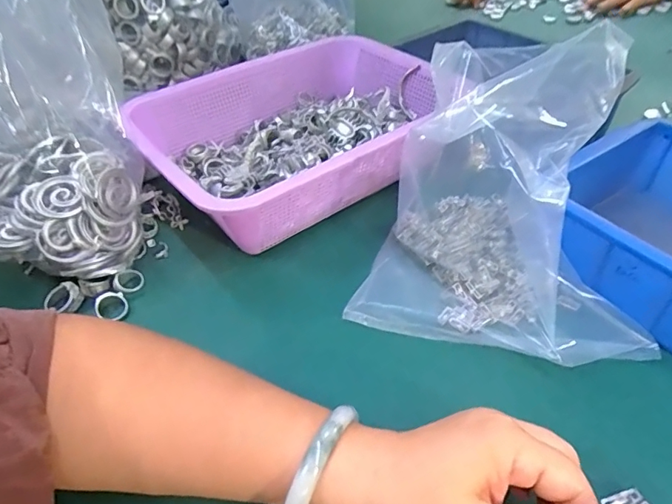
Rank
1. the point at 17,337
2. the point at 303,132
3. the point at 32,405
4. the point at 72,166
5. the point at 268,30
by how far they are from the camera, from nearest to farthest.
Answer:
the point at 32,405 → the point at 17,337 → the point at 72,166 → the point at 303,132 → the point at 268,30

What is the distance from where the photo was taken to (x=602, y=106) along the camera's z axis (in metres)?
0.318

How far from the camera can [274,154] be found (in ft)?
1.542

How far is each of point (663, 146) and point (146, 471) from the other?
47.7cm

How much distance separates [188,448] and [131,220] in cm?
22.3

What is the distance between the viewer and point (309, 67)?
55.2cm

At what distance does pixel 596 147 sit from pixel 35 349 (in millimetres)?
423

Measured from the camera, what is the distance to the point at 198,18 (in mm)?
552

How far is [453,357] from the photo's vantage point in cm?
33.4

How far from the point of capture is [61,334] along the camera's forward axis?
0.259 metres

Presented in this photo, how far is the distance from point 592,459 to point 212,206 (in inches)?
11.43

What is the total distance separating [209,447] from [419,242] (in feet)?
0.776

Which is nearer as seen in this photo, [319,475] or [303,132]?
[319,475]

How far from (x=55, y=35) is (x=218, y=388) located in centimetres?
27.3

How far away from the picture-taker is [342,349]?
345 millimetres

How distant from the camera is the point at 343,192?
42.9 centimetres

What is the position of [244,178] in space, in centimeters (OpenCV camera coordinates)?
(-8.4, -6.7, 43.7)

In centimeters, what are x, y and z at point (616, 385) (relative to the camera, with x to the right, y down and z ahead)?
(18.5, 8.9, 31.0)

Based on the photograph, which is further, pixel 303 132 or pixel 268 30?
pixel 268 30

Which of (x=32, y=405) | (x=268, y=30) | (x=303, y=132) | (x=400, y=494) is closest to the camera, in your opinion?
(x=400, y=494)

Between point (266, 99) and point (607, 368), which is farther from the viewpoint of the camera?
point (266, 99)

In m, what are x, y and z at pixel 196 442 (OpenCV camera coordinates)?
(-0.067, 0.092, 0.229)

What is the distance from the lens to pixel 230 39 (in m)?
0.618
